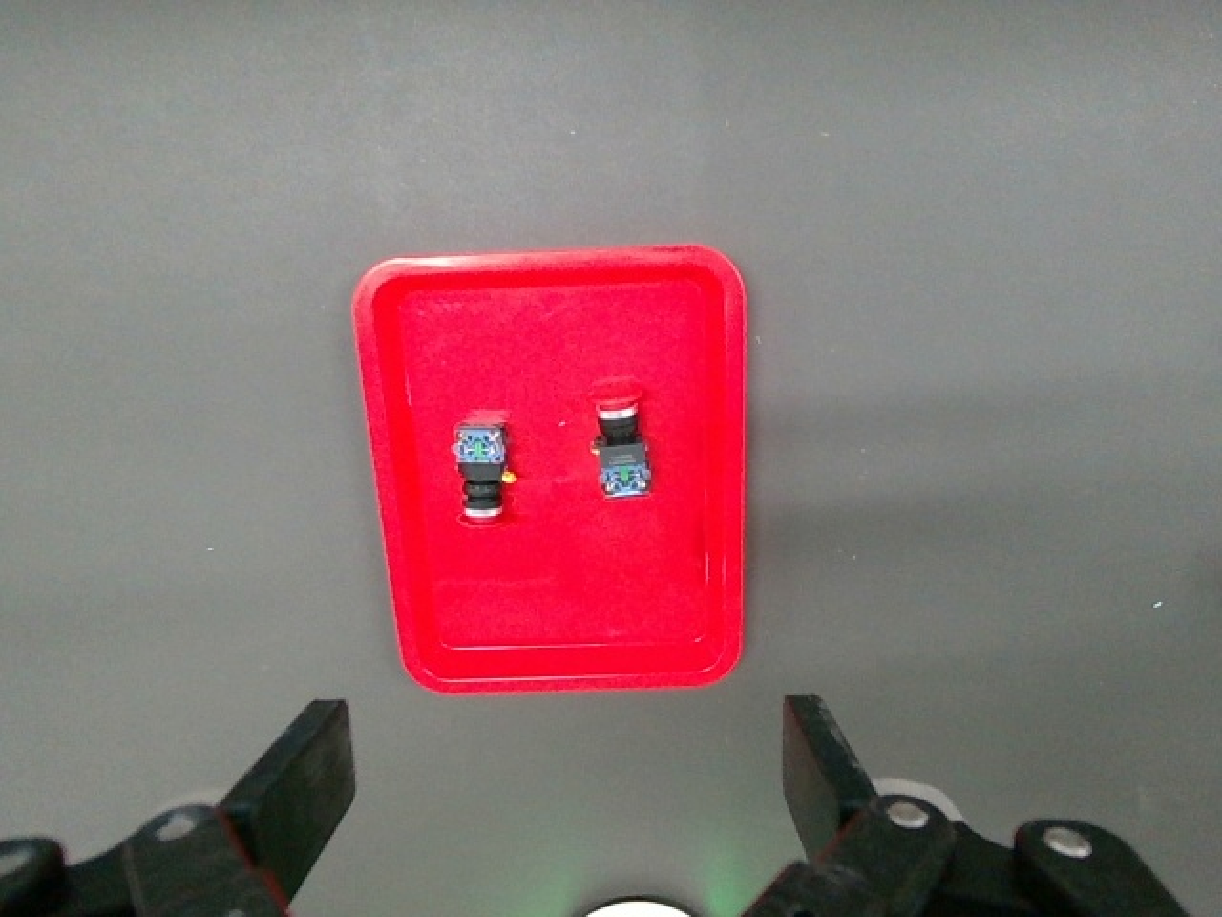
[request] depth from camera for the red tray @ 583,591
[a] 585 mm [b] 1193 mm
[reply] [a] 585 mm
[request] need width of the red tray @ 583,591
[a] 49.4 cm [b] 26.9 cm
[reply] [b] 26.9 cm
